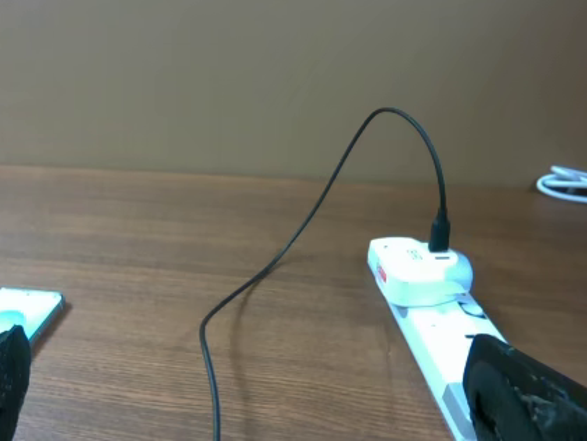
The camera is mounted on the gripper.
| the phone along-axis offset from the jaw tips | 8.9 inches. |
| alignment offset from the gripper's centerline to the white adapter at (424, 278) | 5.3 inches to the right, 5.3 inches down. |
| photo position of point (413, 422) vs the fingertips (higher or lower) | Lower. |
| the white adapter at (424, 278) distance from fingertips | 11.3 inches. |
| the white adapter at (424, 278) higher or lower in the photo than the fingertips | Higher. |
